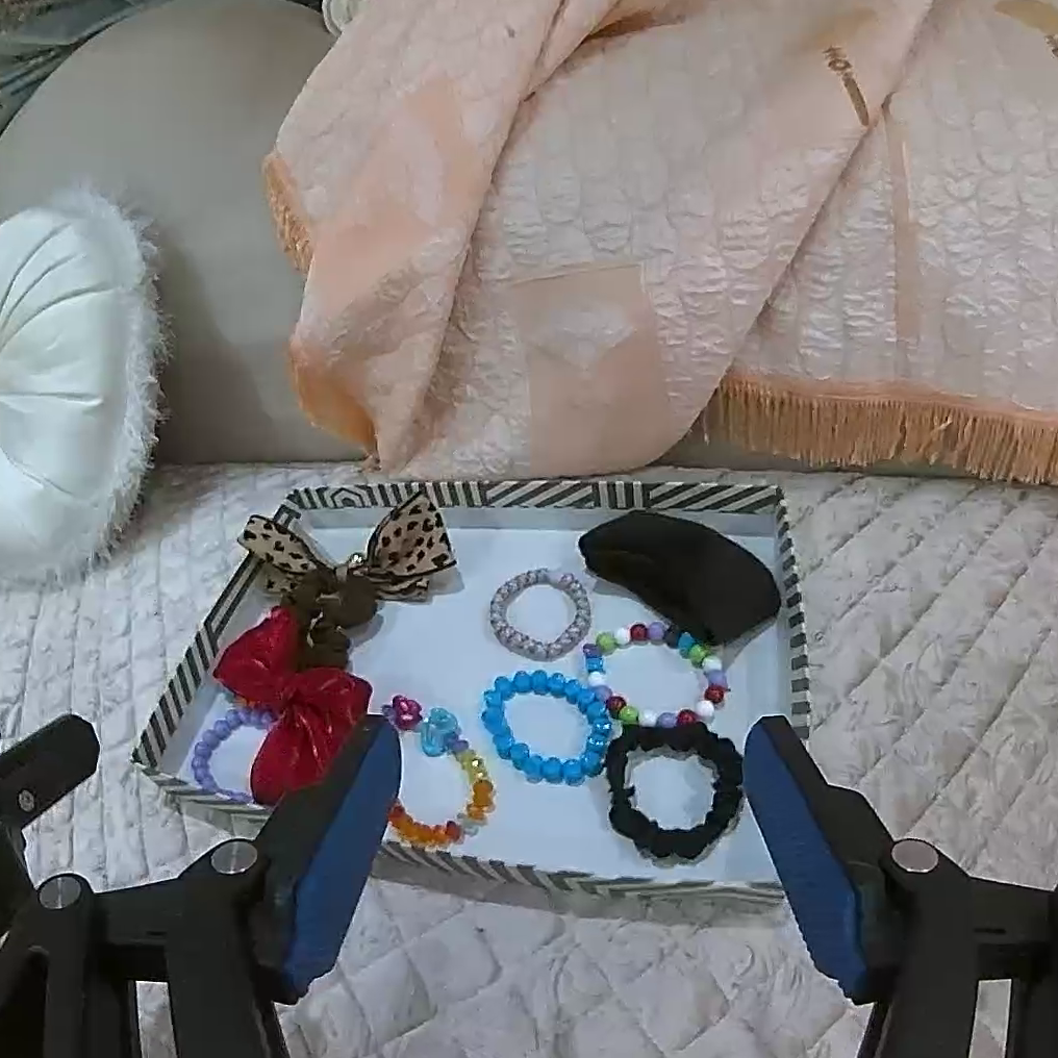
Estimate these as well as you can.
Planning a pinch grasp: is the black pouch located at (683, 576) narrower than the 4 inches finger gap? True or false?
true
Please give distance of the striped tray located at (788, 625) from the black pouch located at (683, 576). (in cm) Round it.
6 centimetres
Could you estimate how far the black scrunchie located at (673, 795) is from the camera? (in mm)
269 millimetres
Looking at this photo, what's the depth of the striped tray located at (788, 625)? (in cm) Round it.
30 centimetres
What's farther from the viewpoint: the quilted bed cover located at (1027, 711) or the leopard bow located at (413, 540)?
the leopard bow
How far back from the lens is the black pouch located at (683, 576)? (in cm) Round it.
32 centimetres
